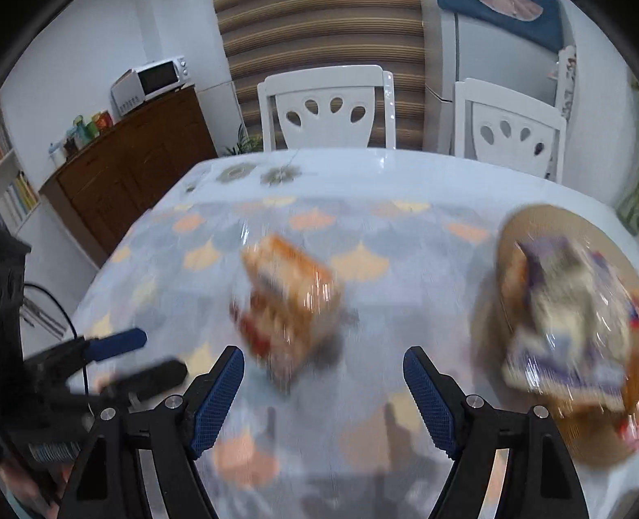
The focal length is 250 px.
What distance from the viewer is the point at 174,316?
9.23 inches

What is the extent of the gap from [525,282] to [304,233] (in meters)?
0.230

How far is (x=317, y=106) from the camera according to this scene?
602 mm

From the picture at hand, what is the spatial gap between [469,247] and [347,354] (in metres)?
0.177

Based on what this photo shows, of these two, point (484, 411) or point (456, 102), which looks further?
point (456, 102)

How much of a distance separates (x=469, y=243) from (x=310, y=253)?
179mm

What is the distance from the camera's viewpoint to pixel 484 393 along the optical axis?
144mm

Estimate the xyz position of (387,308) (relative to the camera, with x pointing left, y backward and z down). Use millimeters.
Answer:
(-60, -212, 42)

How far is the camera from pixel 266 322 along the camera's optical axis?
7.14 inches

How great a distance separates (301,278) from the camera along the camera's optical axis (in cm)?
15.0

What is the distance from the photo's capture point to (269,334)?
0.575ft

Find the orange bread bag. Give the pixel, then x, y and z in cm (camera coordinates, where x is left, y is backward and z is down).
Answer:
(290, 276), at (1.8, -15.0, 1.0)

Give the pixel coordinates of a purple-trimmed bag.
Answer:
(571, 317)

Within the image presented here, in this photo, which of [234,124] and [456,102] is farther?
[234,124]

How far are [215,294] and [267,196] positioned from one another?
194mm

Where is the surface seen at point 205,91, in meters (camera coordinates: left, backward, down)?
(0.802, -1.373, -1.228)

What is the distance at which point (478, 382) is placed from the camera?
151mm

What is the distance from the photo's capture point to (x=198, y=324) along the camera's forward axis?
0.225 metres

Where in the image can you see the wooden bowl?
[535,223]

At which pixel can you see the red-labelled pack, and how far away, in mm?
(261, 342), 173 mm
